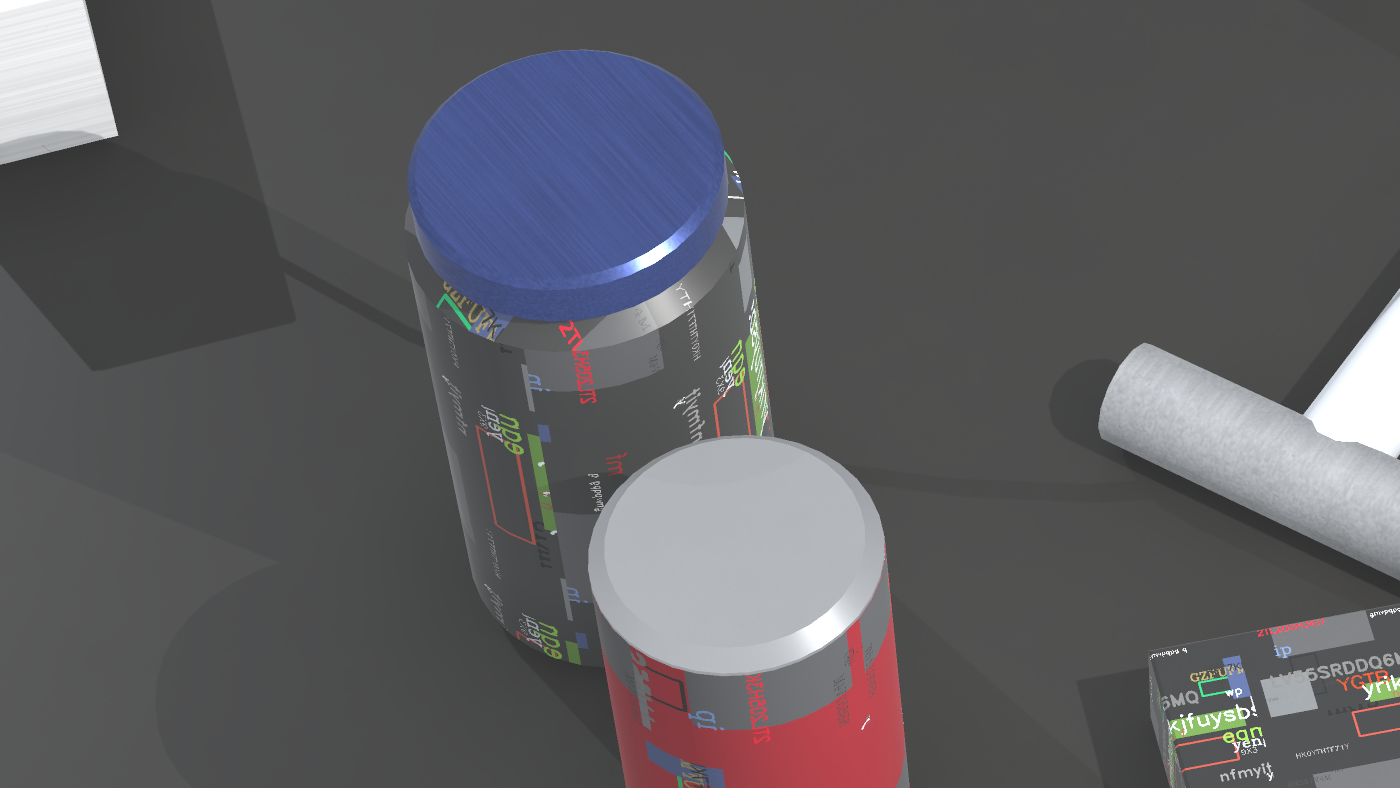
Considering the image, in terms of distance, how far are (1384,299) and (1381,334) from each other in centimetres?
4.0

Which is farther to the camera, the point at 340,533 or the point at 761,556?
the point at 340,533

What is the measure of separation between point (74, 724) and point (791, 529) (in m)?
0.23

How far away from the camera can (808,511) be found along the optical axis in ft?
3.74

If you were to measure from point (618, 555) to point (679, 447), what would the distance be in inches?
1.38

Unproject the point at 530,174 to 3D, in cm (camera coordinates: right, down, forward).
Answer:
(-3.9, -5.0, 117.5)

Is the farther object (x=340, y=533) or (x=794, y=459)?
(x=340, y=533)

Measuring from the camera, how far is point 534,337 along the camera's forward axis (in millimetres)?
1168

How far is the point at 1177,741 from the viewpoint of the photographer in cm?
120.7

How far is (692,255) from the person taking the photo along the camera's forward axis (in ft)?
3.83

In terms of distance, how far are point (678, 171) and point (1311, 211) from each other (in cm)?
23.7

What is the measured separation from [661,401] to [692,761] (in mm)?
89

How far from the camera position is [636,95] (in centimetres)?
118.7

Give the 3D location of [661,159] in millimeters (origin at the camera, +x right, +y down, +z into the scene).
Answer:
(-9, -53, 1174)

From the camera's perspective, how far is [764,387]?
48.55 inches

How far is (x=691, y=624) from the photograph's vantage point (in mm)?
1125

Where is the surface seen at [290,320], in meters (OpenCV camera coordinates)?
(-0.107, -0.019, 1.350)

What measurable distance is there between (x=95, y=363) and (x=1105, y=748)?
0.29m

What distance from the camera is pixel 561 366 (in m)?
1.17

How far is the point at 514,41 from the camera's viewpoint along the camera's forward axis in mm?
1405

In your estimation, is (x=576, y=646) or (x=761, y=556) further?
(x=576, y=646)
